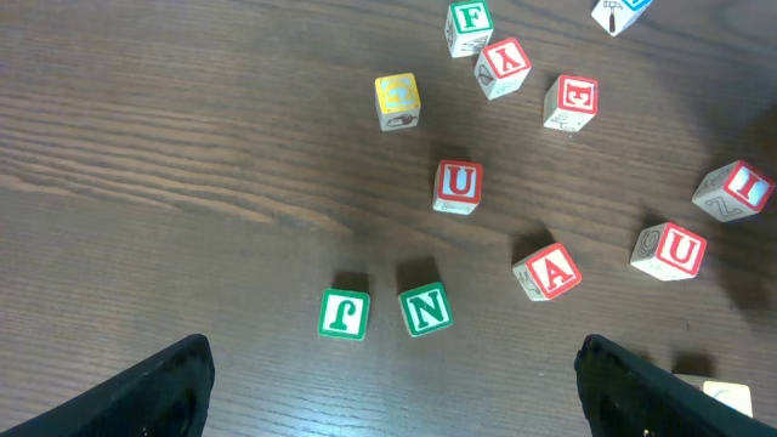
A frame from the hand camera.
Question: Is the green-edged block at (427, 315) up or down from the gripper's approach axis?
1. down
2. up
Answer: 1

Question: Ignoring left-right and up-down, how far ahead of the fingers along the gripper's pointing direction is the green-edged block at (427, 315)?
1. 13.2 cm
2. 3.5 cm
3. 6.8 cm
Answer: 1

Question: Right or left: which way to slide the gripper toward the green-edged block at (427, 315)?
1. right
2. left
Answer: 1

